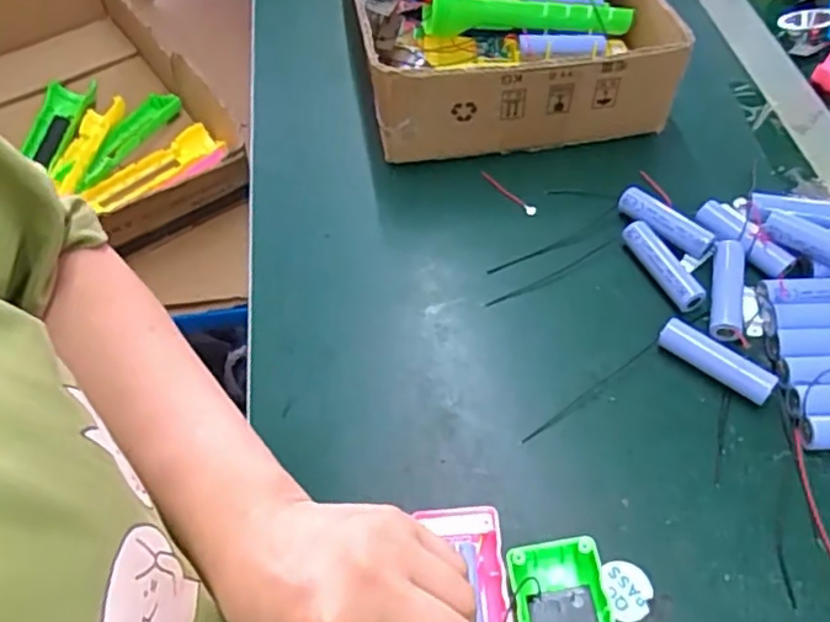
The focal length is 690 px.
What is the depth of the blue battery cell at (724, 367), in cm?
38.6
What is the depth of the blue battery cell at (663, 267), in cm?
42.9
